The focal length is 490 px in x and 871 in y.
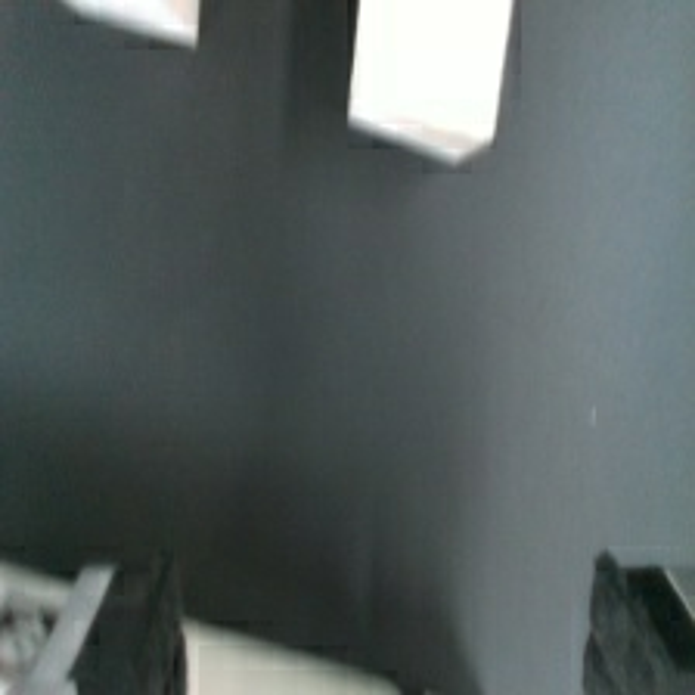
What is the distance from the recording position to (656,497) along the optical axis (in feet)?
0.473

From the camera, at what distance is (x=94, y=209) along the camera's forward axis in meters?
0.134

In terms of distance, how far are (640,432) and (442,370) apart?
5.9 centimetres

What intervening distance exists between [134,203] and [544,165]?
11.3 cm

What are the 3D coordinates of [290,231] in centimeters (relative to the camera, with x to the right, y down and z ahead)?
(-1.7, -1.7, 13.6)

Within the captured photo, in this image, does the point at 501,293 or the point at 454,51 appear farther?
the point at 501,293

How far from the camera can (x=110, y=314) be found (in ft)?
0.446

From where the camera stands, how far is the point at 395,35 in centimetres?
10.5

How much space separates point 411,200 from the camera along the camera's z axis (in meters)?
0.137

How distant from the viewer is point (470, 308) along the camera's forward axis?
0.139m

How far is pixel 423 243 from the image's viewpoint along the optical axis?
0.452 feet

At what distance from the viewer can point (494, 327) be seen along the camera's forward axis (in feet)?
0.459

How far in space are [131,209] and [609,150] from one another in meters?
0.133

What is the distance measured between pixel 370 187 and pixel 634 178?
0.074m

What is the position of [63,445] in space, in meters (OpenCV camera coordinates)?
(-0.081, 0.016, 0.137)

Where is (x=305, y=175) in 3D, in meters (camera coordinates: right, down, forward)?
(-0.013, -0.026, 0.136)

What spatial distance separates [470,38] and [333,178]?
1.76 inches

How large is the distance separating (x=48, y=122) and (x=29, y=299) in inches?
1.09

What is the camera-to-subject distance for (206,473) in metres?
0.139

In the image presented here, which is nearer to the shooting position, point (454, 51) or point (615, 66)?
point (454, 51)

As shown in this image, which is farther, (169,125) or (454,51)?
(169,125)
